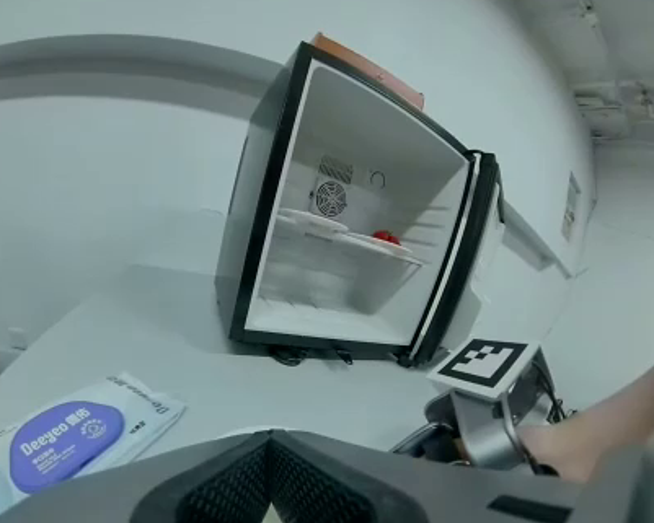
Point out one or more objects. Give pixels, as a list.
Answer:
- open fridge (354, 232)

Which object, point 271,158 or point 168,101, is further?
point 168,101

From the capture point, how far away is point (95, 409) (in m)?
0.129

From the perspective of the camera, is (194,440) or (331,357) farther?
(331,357)

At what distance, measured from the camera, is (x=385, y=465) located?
0.061 meters

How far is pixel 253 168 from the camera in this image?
0.403 m

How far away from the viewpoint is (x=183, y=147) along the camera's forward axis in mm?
728

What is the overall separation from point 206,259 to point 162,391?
66.6 centimetres

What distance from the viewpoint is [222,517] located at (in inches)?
1.80

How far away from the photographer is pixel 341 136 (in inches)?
21.65

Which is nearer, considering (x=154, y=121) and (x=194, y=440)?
(x=194, y=440)

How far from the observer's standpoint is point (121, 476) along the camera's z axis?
3.7 centimetres

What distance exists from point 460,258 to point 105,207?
103.5cm

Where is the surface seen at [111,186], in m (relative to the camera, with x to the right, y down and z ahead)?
(-0.694, -0.293, 0.632)

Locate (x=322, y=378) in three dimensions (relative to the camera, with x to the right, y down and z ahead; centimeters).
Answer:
(-0.2, 19.5, 38.4)

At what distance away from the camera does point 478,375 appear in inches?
5.82

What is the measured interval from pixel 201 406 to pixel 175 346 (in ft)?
0.476

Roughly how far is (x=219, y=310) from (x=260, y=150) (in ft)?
1.151
